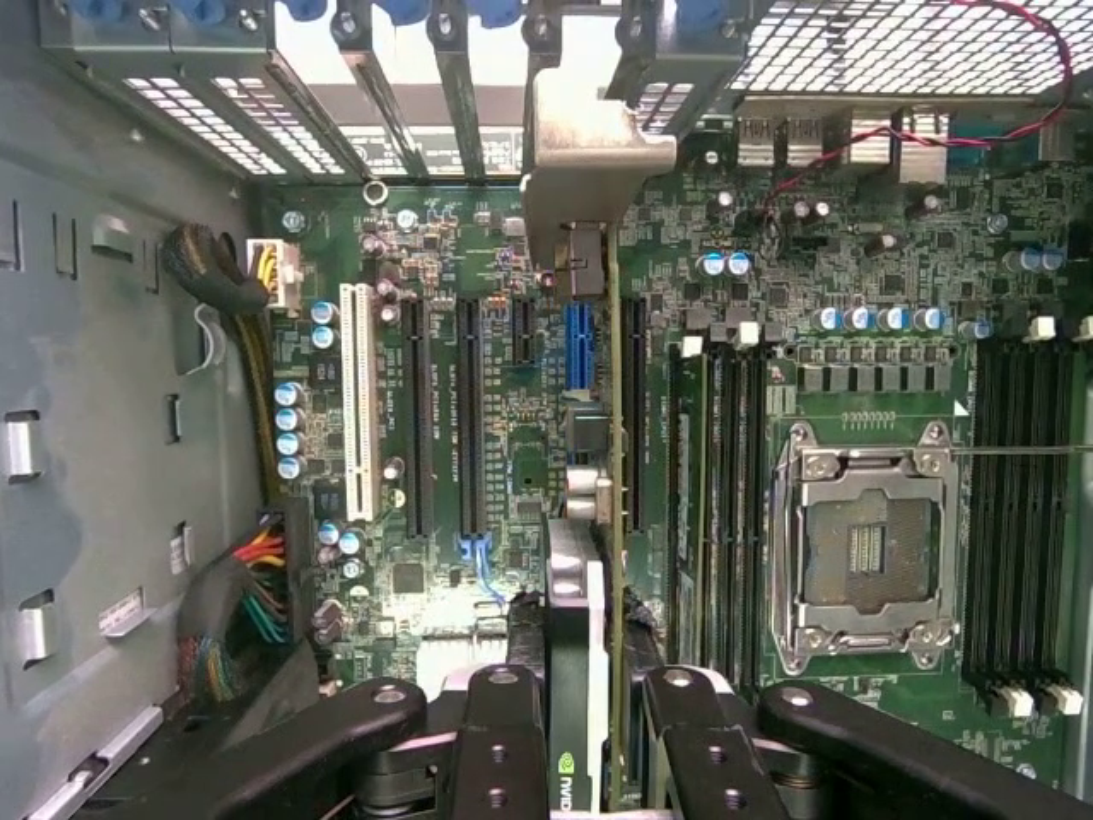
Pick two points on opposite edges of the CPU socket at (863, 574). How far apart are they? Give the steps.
Actual size ~ 8.5 cm
Opposite edges: (862, 445), (865, 654)
Size in the image = sqrt((865 - 862)**2 + (654 - 445)**2) = 209 px
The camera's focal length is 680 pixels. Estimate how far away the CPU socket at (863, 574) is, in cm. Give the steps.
Distance = focal length * actual size / size in the image = 680 * 8.5 / 209 = 27.7 cm
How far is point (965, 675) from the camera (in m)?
0.275
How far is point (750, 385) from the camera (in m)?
0.257
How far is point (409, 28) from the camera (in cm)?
14.1
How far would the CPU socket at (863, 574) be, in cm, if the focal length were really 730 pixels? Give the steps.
Distance = focal length * actual size / size in the image = 730 * 8.5 / 209 = 29.7 cm
